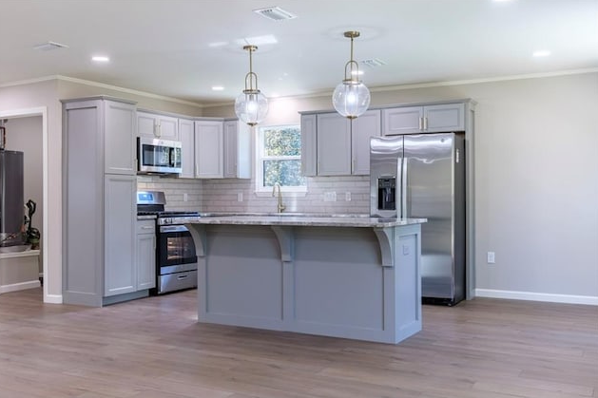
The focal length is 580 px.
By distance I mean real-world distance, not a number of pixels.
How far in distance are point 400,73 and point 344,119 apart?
96cm

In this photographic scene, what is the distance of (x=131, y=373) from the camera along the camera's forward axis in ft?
12.2

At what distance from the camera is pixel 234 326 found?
5.07 metres

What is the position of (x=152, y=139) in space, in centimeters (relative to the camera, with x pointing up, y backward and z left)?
(72, -699, 177)

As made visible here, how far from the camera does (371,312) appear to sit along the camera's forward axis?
4.51 meters

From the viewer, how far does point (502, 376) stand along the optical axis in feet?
11.9

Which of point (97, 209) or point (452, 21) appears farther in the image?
point (97, 209)

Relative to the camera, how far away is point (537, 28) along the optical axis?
4.66 metres

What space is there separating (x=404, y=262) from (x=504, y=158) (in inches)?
102

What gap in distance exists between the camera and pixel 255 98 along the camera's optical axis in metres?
5.00

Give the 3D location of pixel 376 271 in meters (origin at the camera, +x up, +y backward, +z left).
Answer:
(-0.56, -4.48, -0.60)

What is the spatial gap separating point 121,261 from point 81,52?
2262 millimetres

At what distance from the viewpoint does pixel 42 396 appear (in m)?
3.30

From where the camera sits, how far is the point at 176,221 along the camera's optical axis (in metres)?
7.06

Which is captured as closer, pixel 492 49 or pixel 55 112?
pixel 492 49

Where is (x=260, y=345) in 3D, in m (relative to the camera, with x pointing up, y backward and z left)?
(-1.12, -4.41, 0.30)

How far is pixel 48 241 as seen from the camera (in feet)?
21.2

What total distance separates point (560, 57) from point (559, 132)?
3.13ft

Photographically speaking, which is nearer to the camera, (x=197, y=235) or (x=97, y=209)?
(x=197, y=235)

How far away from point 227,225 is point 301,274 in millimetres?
822

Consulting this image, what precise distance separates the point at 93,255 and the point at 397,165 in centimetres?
343

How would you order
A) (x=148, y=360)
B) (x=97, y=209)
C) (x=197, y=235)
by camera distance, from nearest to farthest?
(x=148, y=360)
(x=197, y=235)
(x=97, y=209)

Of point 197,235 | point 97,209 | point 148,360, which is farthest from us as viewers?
point 97,209
